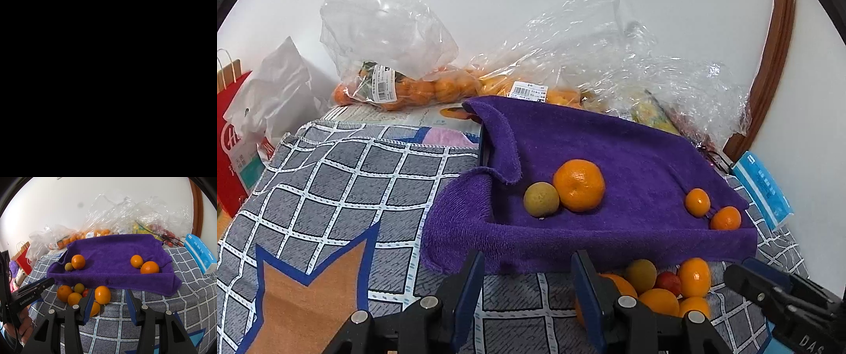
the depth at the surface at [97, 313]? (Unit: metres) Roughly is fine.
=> 0.14
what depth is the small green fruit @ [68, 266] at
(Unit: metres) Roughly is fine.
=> 0.23
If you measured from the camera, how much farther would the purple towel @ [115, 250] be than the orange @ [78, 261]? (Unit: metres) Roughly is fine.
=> 0.06
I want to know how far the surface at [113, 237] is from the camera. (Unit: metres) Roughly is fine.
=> 0.31
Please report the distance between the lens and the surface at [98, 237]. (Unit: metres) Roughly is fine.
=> 0.32
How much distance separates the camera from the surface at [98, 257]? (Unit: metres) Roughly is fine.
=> 0.27
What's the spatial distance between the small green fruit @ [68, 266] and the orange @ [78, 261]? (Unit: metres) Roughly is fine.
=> 0.04
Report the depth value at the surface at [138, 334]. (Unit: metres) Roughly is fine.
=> 0.10
